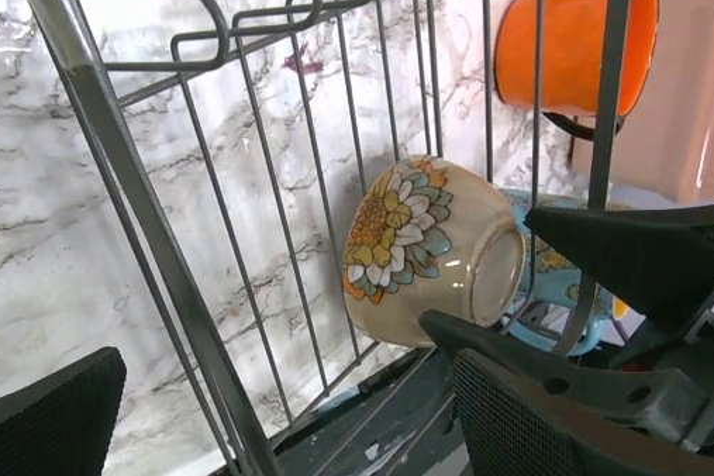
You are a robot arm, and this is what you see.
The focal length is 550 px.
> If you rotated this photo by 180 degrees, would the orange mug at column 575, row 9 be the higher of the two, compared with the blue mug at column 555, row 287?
no
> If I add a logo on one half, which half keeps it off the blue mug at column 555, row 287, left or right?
left
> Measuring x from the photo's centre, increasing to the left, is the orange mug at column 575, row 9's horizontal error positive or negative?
negative
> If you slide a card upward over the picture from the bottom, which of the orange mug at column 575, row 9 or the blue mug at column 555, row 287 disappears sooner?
the blue mug
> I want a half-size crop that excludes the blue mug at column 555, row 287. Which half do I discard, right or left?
right
